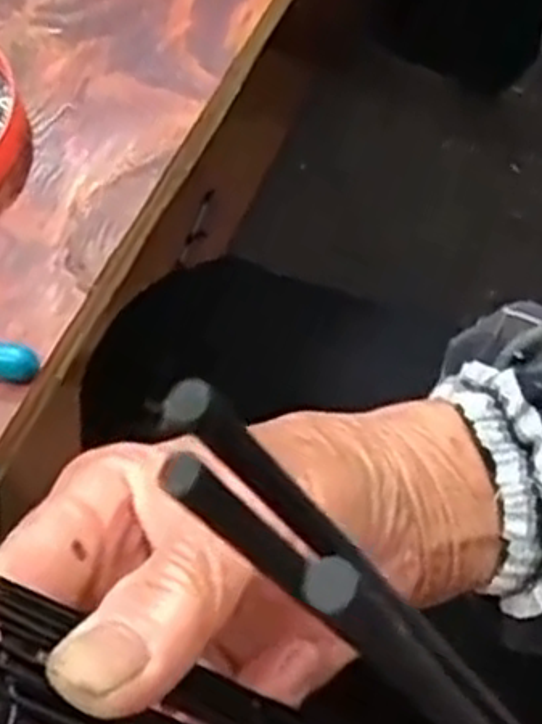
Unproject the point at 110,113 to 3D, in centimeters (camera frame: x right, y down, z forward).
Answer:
(-5.8, -8.9, 35.6)

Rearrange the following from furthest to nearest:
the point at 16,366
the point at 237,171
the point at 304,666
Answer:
the point at 237,171 → the point at 16,366 → the point at 304,666

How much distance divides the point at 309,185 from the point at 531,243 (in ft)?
0.986

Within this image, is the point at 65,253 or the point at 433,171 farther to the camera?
the point at 433,171

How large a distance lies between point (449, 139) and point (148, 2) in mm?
983

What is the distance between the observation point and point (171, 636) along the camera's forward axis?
216 mm

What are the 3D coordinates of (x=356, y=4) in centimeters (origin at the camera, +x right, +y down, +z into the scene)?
(11.1, -47.0, 126.2)

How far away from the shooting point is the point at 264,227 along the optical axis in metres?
1.301

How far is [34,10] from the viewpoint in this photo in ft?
1.244

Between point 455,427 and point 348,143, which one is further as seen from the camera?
point 348,143

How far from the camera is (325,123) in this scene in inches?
51.33

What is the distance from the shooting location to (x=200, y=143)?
362 millimetres

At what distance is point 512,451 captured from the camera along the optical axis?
0.279 meters

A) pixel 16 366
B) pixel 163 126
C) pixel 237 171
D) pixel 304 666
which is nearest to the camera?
pixel 304 666

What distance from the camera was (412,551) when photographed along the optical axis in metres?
0.277

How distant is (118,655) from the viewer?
0.209m

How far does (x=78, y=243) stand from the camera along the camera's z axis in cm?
33.1

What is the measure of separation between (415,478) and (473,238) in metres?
1.056

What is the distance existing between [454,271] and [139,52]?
3.206ft

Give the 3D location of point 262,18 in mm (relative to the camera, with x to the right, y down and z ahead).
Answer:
(-4, -134, 377)

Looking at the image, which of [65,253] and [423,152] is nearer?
[65,253]

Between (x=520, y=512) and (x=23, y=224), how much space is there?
7.20 inches

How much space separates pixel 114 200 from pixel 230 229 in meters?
0.960
